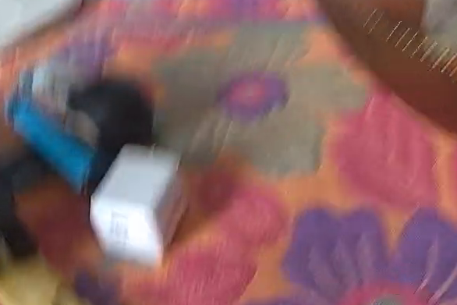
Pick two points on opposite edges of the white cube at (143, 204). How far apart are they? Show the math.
True size: about 3.3 cm
Edge pixels: (98, 185), (179, 219)
Size in the image = sqrt((179 - 98)^2 + (219 - 185)^2) = 88 px
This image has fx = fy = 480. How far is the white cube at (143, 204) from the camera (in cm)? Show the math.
Distance from the camera = focal length * true size / size in the image = 480 * 3.3 / 88 = 18.0 cm
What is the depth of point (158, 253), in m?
0.176
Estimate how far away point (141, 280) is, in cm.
17.3
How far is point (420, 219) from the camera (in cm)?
17.9
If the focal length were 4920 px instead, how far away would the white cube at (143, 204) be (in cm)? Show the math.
Distance from the camera = focal length * true size / size in the image = 4920 * 3.3 / 88 = 184.5 cm
